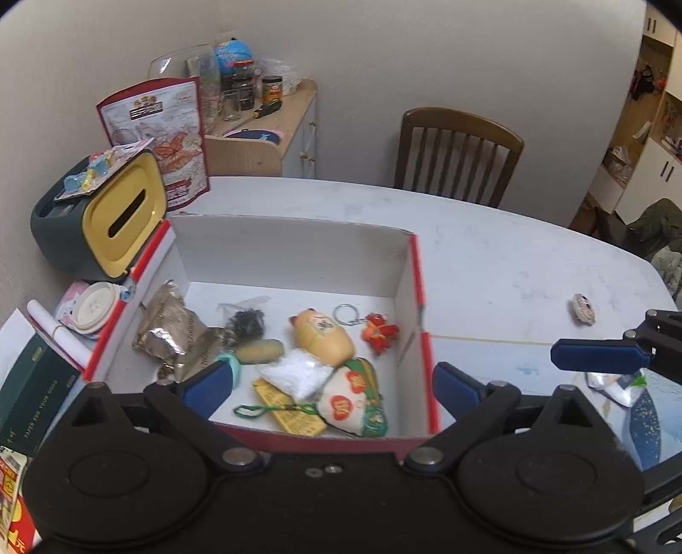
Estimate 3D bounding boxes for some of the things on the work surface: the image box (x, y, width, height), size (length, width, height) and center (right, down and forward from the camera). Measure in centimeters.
- small wrapped snack: [133, 280, 74, 87]; [9.2, 6.2, 7.0]; [-17.5, 5.7, 31.4] cm

